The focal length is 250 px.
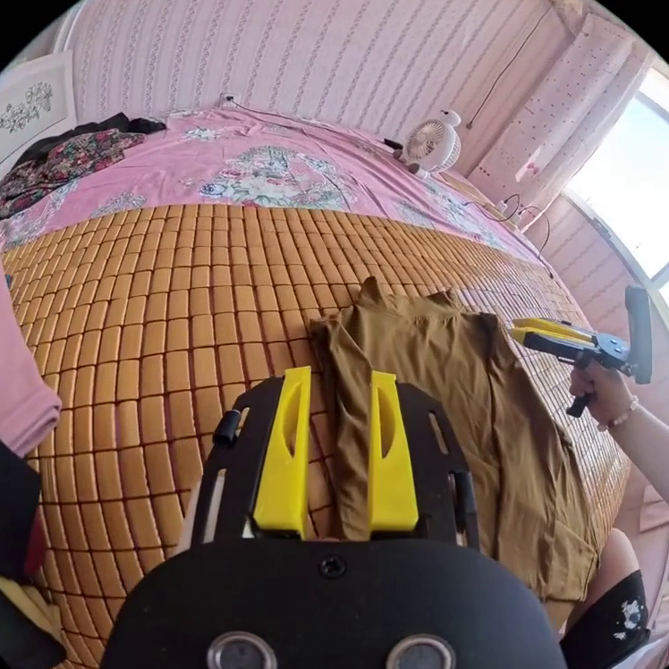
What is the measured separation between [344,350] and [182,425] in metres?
0.146

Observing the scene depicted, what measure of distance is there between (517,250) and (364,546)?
40.15 inches

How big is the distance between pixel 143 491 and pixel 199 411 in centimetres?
7.4

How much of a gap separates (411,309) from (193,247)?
279mm

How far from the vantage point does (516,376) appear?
30.7 cm

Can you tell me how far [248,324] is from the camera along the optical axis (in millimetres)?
230

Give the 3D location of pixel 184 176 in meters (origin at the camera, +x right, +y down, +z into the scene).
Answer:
(-0.276, -0.302, 0.375)

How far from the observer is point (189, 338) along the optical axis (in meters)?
0.203

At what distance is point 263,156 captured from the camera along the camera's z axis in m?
0.517

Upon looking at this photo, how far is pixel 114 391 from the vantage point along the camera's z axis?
153 millimetres

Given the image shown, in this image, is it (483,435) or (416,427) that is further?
(483,435)

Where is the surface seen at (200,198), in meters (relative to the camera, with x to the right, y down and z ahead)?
(-0.210, -0.221, 0.340)

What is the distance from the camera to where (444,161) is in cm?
70.4

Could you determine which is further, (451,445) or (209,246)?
(209,246)

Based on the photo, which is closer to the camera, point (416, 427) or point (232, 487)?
point (232, 487)

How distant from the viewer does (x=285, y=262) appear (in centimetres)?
30.3

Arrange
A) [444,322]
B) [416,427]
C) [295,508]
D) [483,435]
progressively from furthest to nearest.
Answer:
[444,322]
[483,435]
[416,427]
[295,508]

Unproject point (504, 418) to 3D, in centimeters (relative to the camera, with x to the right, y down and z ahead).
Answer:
(21.7, 10.0, 26.4)

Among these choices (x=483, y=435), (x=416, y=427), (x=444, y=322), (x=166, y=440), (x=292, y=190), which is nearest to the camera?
(x=416, y=427)

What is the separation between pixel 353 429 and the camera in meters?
0.187

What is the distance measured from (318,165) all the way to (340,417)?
1.978 feet

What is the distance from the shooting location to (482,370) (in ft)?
0.972

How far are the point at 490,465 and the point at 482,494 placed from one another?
0.117 ft
